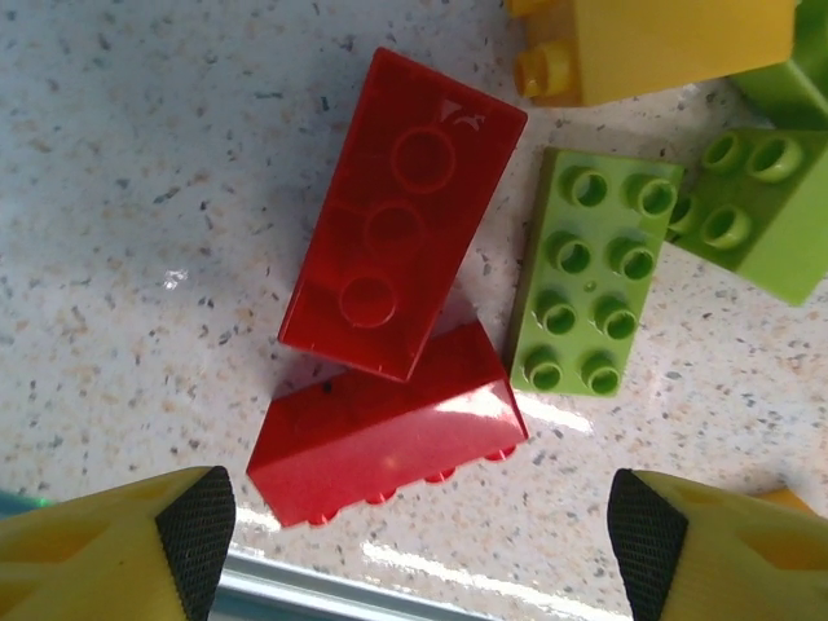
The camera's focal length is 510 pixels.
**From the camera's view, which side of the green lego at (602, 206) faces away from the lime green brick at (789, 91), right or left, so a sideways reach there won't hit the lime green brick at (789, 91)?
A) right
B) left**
B

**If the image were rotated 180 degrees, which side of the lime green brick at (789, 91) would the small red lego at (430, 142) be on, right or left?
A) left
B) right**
B

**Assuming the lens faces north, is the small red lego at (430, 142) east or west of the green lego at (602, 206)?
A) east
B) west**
B

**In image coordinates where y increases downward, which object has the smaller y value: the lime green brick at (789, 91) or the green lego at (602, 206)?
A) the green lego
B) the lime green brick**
B

